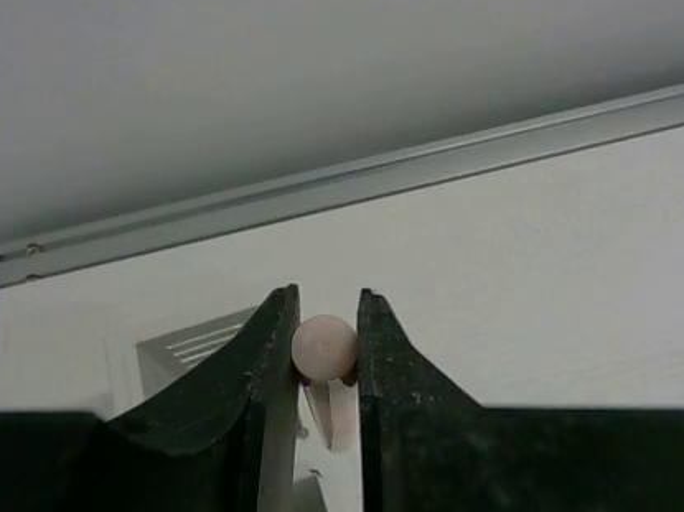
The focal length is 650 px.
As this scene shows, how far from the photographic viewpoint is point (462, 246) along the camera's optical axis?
19.72 inches

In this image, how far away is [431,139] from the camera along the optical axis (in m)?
0.576

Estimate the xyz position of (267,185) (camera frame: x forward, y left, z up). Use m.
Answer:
(0.557, 0.064, 0.061)

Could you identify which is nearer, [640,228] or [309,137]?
[640,228]

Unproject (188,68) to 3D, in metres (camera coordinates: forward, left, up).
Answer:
(0.459, 0.110, 0.135)

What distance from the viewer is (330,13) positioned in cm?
44.4

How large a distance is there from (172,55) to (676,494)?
1.516 ft

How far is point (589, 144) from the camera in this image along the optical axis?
0.538 meters

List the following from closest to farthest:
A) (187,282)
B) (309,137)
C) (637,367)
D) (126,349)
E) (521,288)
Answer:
(126,349) < (637,367) < (521,288) < (187,282) < (309,137)

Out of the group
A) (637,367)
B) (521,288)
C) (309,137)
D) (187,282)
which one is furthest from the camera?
(309,137)

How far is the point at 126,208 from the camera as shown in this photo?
570mm

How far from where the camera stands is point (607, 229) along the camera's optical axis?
494 mm

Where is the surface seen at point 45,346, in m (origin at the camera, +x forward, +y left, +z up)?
(0.498, 0.225, -0.068)

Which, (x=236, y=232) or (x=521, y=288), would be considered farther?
(x=236, y=232)

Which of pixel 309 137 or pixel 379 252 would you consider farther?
pixel 309 137

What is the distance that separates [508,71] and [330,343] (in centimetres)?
46.5

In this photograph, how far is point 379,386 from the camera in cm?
9.1

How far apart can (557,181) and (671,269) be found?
4.28 inches

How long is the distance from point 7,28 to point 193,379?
0.397 m

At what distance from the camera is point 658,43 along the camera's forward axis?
0.533 m

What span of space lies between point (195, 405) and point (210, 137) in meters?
0.460

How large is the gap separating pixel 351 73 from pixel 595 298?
0.250 metres

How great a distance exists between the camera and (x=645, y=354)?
1.471 feet
